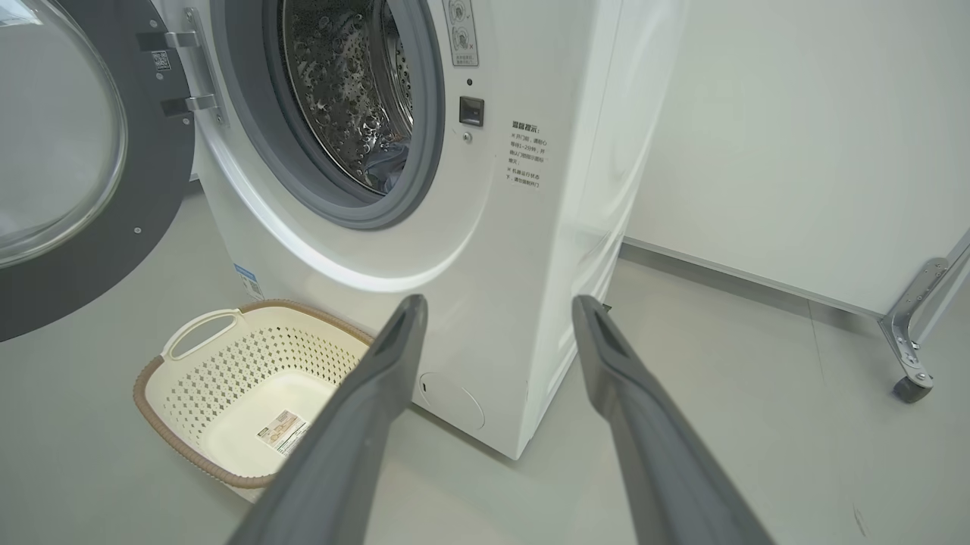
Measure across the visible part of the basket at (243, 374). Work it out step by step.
Physical size ≈ 26.0 cm
Endpoints: (184, 456), (296, 303)
Size in pixels = sqrt((296 - 184)^2 + (456 - 303)^2) = 190 px
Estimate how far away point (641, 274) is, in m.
1.008
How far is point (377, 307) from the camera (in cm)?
49.3
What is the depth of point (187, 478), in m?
0.503
